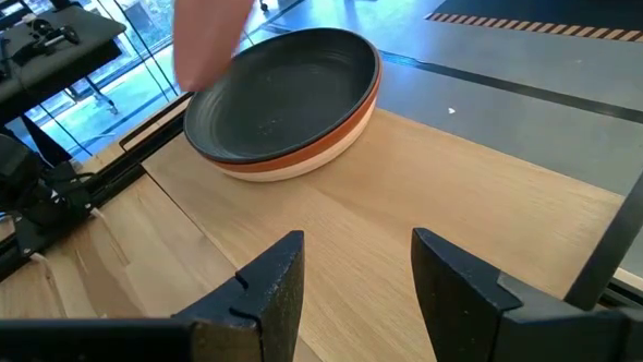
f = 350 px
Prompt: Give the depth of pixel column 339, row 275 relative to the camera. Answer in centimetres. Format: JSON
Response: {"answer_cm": 24.0}

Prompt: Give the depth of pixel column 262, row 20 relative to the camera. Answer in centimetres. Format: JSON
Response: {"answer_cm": 326.8}

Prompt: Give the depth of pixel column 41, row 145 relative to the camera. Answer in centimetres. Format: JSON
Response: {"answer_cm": 82.1}

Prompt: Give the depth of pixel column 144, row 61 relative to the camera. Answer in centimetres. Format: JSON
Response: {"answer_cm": 320.9}

